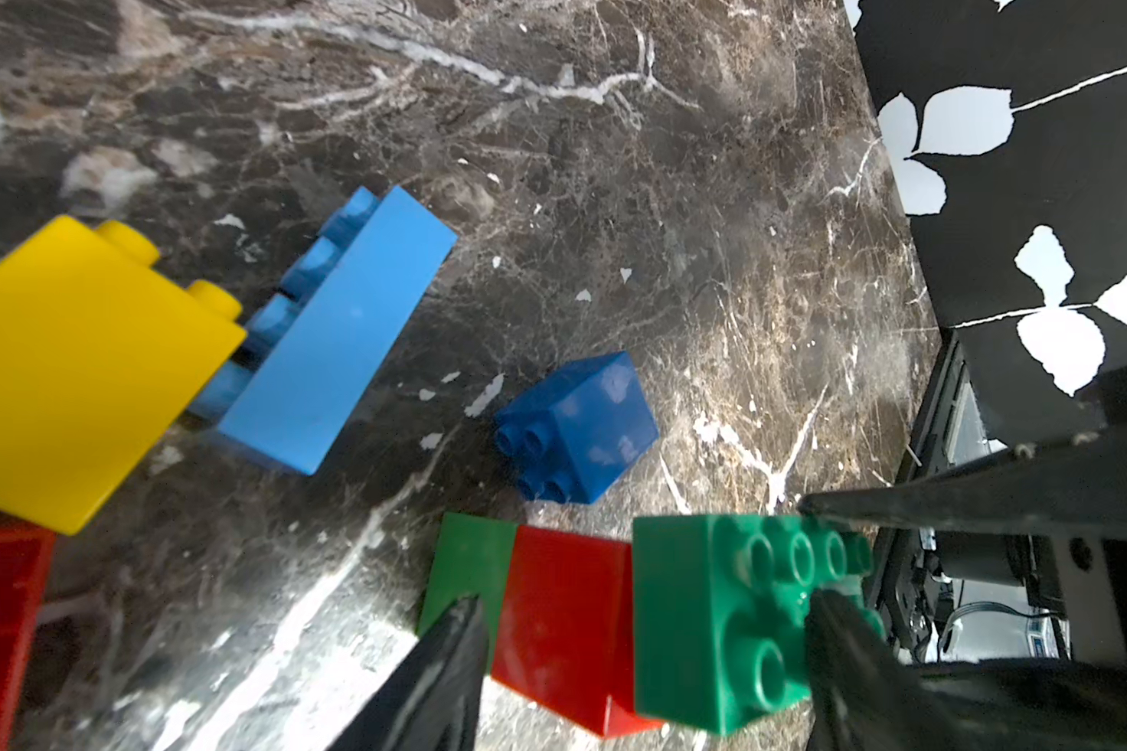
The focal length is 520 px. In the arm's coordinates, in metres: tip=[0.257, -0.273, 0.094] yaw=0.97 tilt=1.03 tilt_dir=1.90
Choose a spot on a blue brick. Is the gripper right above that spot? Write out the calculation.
Blue brick: pixel (576, 429)
Spot straight below the gripper: (637, 613)
Offset right in the image: about 0.024 m (as if seen from straight overhead; perspective puts the point's pixel left of the landing spot)
Offset up in the image: about 0.037 m
Image right, in the arm's axes = (cos(yaw), sin(yaw)) = (cos(0.97), sin(0.97)) = (0.565, 0.825)
Image up, in the arm's axes = (-sin(yaw), cos(yaw)) = (-0.825, 0.565)
Move = offset right * image right + offset up * image up = 0.024 * (0.565, 0.825) + 0.037 * (-0.825, 0.565) = (-0.017, 0.041) m
Target = tip + move = (0.257, -0.273) + (-0.017, 0.041) = (0.240, -0.232) m
Distance to move = sqrt((-0.017)^2 + 0.041^2) = 0.044 m
Lined up (within 0.02 m)? 0.044 >= 0.02, so no
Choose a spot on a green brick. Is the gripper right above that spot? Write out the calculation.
Green brick: pixel (729, 573)
Spot straight below the gripper: (637, 613)
Offset right in the image: about 0.007 m
Offset up in the image: about 0.007 m
Image right, in the arm's axes = (cos(yaw), sin(yaw)) = (cos(0.97), sin(0.97)) = (0.565, 0.825)
Image up, in the arm's axes = (-sin(yaw), cos(yaw)) = (-0.825, 0.565)
Move = offset right * image right + offset up * image up = 0.007 * (0.565, 0.825) + 0.007 * (-0.825, 0.565) = (-0.002, 0.010) m
Target = tip + move = (0.257, -0.273) + (-0.002, 0.010) = (0.255, -0.263) m
Distance to move = sqrt((-0.002)^2 + 0.010^2) = 0.010 m
Lined up (within 0.02 m)? 0.010 < 0.02, so yes
